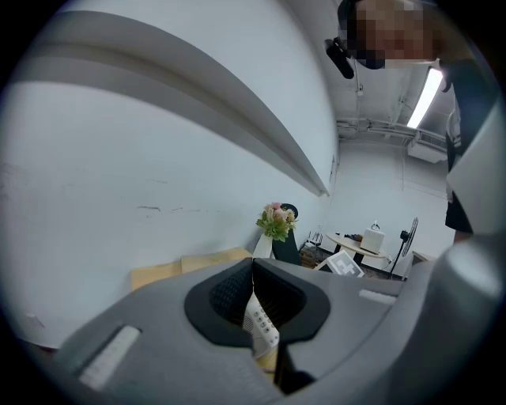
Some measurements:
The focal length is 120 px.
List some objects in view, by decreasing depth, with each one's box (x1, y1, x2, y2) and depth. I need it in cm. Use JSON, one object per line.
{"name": "round wooden table", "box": [327, 233, 385, 265], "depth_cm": 139.0}
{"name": "black chair", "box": [272, 203, 301, 266], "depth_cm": 89.7}
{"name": "white vase", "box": [253, 234, 273, 258], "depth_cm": 49.4}
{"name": "flower bouquet", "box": [256, 202, 296, 242], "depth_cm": 47.3}
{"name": "white box", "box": [315, 249, 364, 278], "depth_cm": 17.3}

